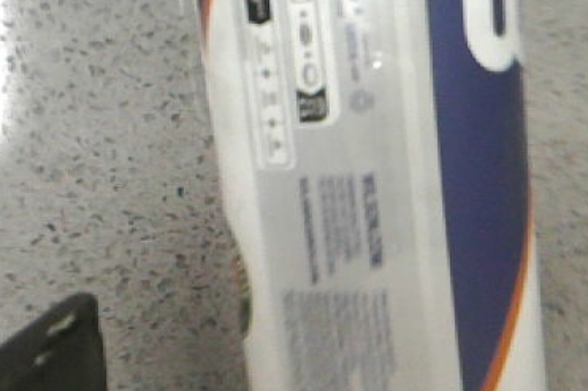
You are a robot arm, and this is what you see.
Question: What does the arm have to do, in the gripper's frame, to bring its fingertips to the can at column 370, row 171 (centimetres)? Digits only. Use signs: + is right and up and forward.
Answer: (-0.2, 3.0, -0.3)

